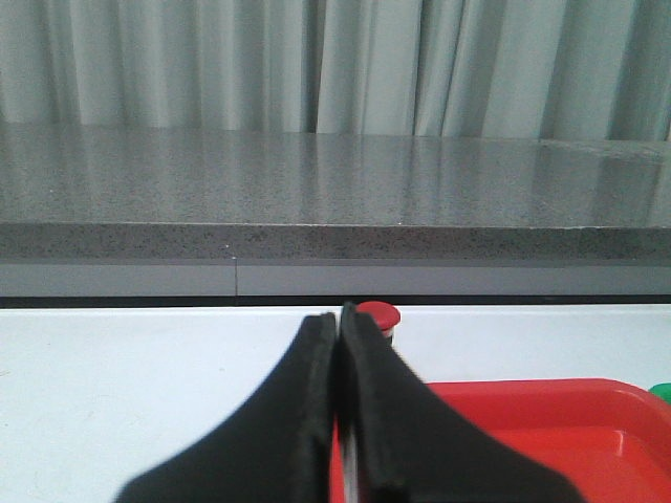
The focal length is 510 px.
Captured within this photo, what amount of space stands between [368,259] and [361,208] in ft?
0.246

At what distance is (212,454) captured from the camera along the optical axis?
6.5 cm

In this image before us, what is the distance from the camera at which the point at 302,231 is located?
54.6 cm

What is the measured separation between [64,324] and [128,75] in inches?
30.06

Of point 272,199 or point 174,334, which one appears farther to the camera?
point 272,199

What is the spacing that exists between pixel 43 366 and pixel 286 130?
2.734ft

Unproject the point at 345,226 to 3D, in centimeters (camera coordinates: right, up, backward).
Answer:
(1.0, 0.1, -54.8)

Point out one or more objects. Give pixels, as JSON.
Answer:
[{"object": "red button", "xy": [380, 315]}]

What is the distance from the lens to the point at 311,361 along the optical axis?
9.7 cm

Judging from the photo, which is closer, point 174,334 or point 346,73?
point 174,334

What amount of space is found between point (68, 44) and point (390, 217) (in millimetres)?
873

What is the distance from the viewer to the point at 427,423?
0.073 metres

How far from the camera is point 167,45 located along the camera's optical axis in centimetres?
109.4

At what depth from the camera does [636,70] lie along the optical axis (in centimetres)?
122.2

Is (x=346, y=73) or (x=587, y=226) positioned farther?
(x=346, y=73)

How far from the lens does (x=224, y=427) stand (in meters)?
0.072

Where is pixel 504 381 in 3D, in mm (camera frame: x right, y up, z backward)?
(133, -121, -407)

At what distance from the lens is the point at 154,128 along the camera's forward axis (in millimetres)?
1127
